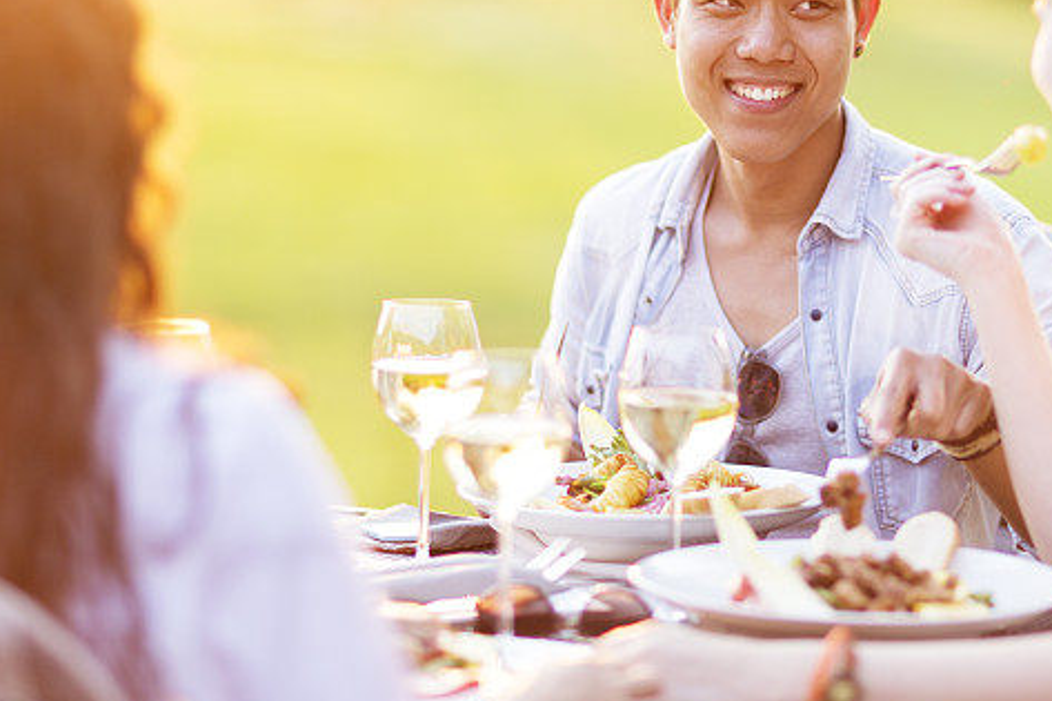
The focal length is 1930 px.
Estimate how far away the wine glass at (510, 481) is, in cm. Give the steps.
Edge pixels: (538, 351), (503, 666)
Actual size ≈ 35.7 cm
Size in the image = √((538 − 503)² + (666 − 351)²) = 317 px
Distance = focal length × actual size / size in the image = 1930 × 35.7 / 317 = 217.4 cm
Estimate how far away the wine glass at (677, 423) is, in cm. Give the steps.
Edge pixels: (683, 329), (673, 546)
Actual size ≈ 27.0 cm
Size in the image = √((683 − 673)² + (546 − 329)²) = 217 px
Distance = focal length × actual size / size in the image = 1930 × 27.0 / 217 = 240.1 cm
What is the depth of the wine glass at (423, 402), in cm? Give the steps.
Edge pixels: (426, 297), (426, 558)
Actual size ≈ 33.9 cm
Size in the image = 558 − 297 = 261 px
Distance = focal length × actual size / size in the image = 1930 × 33.9 / 261 = 250.7 cm
